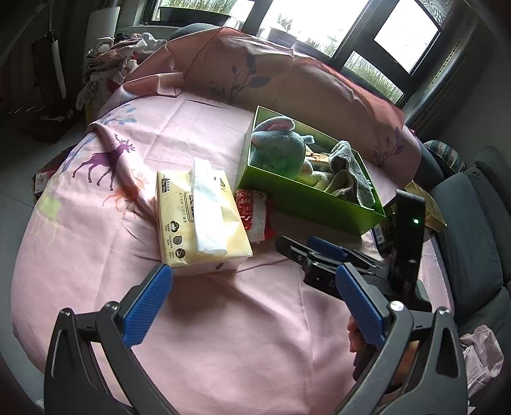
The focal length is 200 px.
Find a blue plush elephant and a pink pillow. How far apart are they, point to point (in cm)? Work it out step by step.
Blue plush elephant: at (278, 147), depth ≈ 26.9 cm
Pink pillow: at (271, 70), depth ≈ 46.5 cm
Gap across the image ≈ 31.4 cm
Depth gap = 46.5 − 26.9 = 19.6 cm
Distance = √(gap across the image² + depth gap²) = √(31.4² + 19.6²) = 37.0 cm
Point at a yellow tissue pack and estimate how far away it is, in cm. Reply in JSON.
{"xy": [201, 217], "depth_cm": 18.4}
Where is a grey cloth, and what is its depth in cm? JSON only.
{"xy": [351, 172], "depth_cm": 28.1}
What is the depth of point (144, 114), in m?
0.321
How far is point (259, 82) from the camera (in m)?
0.485
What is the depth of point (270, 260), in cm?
25.7
